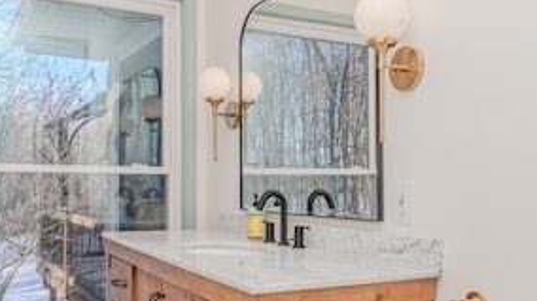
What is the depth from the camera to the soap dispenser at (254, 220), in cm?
240.8
